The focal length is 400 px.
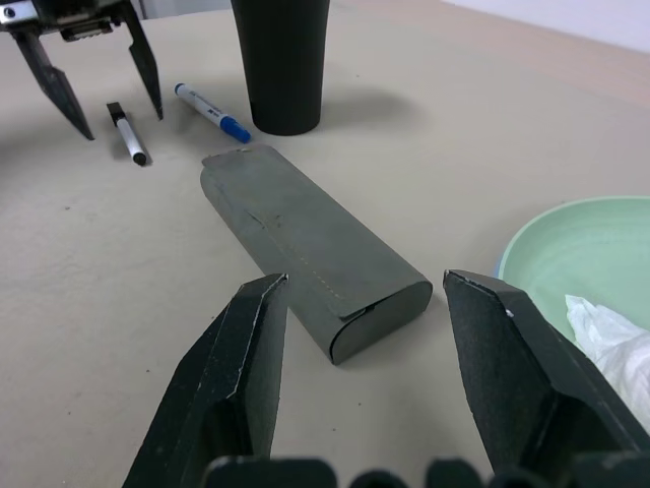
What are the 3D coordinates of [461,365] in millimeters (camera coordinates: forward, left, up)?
(94, -33, -28)

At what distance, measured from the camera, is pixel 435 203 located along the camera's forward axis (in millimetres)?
251

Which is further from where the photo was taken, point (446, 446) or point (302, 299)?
point (302, 299)

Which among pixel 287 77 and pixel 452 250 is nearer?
pixel 452 250

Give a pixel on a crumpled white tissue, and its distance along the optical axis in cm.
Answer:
[615,334], 16.8 cm

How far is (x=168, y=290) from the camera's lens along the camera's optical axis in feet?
0.656

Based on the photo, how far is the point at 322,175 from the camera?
0.276 metres

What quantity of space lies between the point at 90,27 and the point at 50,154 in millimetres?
94

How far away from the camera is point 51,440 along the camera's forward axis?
14.6 cm

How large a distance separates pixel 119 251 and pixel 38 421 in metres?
0.093

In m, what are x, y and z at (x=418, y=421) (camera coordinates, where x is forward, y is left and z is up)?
(0.150, -0.037, -0.066)

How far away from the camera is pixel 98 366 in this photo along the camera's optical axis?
0.168 meters

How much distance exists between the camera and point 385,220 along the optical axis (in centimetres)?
24.1

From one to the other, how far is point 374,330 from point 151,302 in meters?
0.107

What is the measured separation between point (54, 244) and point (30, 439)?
11.3 cm

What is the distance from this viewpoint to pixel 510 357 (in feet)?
0.229

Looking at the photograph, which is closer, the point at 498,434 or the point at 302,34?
the point at 498,434

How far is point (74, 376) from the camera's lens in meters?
0.164
